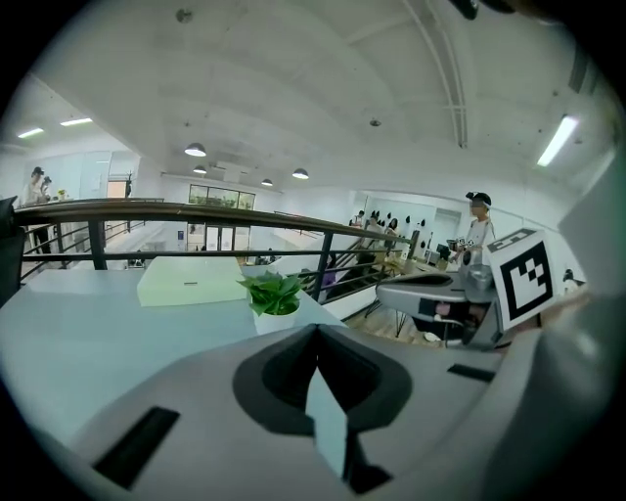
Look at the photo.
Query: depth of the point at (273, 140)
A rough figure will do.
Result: ~421 cm.
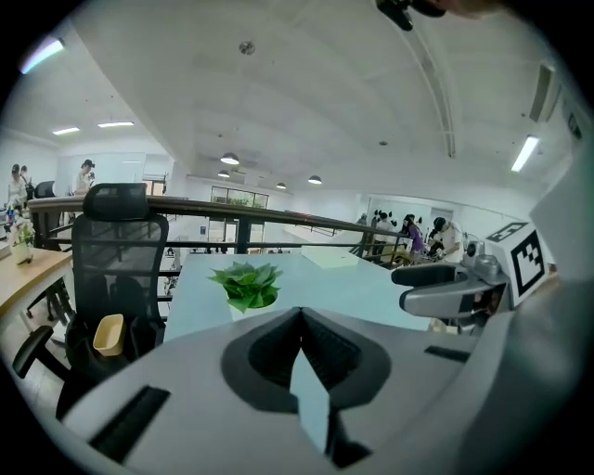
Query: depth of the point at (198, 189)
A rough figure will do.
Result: ~605 cm.
